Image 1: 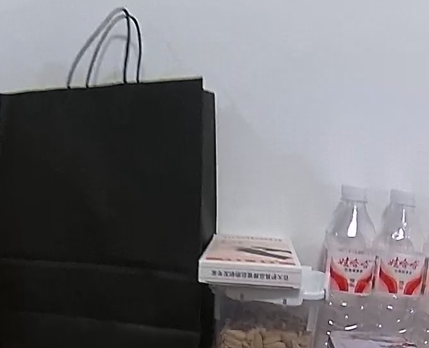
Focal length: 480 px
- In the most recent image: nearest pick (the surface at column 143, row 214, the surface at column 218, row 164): the surface at column 143, row 214
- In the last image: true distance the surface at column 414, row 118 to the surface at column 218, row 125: 0.25 m
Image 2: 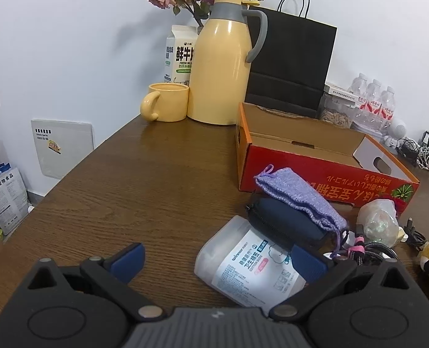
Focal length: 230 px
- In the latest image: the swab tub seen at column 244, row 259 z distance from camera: 0.16 m
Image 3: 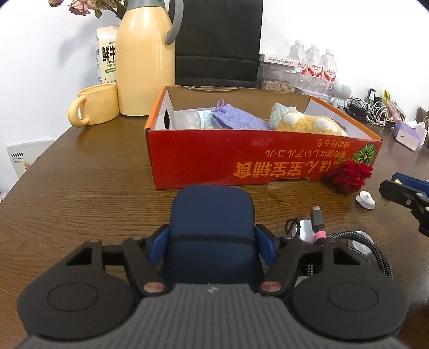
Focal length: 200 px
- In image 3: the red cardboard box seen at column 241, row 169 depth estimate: 0.21 m
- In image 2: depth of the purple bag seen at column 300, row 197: 0.19 m
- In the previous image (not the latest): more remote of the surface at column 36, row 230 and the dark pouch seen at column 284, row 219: the surface at column 36, row 230
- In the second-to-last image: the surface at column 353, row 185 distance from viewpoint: 0.29 m
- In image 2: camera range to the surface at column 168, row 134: 0.45 m
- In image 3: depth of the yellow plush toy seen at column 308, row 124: 0.24 m
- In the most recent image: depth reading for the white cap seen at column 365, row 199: 0.20 m
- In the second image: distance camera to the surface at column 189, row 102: 0.53 m
